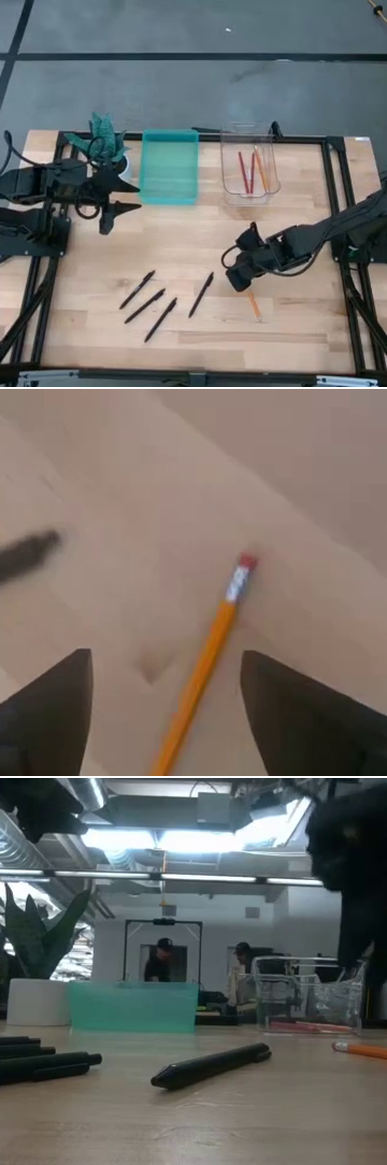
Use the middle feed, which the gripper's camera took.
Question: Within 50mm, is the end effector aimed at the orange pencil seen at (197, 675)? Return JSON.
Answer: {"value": true}

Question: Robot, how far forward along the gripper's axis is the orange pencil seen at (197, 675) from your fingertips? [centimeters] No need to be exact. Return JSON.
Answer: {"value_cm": 4}

